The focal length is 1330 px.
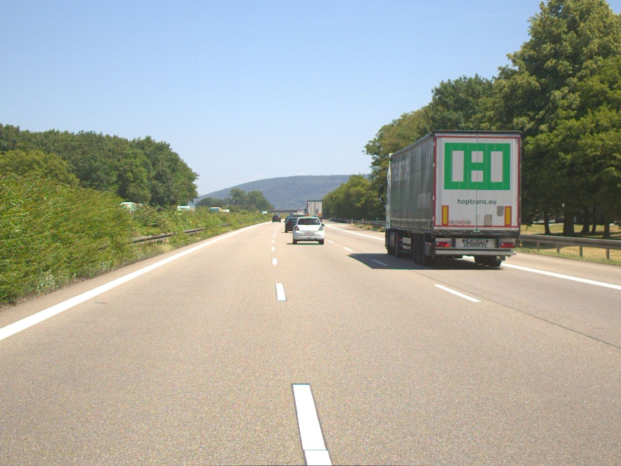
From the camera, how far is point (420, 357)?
570 inches

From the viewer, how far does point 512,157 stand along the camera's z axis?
3738 cm

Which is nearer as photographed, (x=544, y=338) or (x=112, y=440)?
(x=112, y=440)

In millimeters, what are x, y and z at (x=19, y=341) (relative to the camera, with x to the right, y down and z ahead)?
(-3503, 1297, 16013)

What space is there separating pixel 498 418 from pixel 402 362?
3811 mm

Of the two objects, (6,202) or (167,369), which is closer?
(167,369)

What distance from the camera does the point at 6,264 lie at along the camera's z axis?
21.5 m

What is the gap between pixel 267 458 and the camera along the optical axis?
27.9 ft

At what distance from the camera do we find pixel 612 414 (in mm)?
10421

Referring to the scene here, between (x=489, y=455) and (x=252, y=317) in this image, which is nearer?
(x=489, y=455)

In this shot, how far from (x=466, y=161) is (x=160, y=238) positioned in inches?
653

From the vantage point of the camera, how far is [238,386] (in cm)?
1183

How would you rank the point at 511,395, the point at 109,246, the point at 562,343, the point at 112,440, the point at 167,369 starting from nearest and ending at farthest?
the point at 112,440 → the point at 511,395 → the point at 167,369 → the point at 562,343 → the point at 109,246

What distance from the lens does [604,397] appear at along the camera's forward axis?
11357mm

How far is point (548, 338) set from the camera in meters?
16.9

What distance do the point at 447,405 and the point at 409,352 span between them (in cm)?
418

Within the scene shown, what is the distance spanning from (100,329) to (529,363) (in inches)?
246

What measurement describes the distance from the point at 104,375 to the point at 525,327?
754cm

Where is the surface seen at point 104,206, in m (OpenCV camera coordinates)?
(-5.41, -0.69, 34.91)

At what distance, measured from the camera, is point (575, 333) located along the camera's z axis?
17.6 meters

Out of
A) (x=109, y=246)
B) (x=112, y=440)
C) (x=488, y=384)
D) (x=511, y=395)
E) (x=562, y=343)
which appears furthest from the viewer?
(x=109, y=246)

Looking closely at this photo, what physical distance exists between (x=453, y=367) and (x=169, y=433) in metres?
4.83

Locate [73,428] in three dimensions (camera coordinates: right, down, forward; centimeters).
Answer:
(-169, 138, 950)
